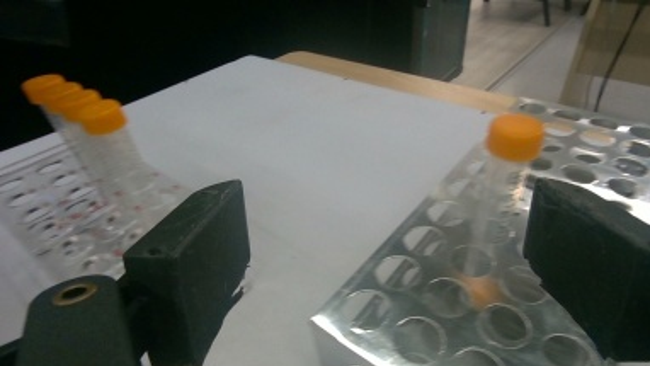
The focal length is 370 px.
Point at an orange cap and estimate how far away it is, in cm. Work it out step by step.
Pixel: (514, 140)
Edge pixels: (487, 137), (541, 137)
Size in the image = 541 − 487 = 54 px
True size ≈ 2.0 cm
Distance from the camera = focal length × true size ÷ size in the image = 370 × 2.0 ÷ 54 = 13.7 cm
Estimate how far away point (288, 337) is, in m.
0.222
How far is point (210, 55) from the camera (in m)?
0.870
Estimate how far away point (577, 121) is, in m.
0.257
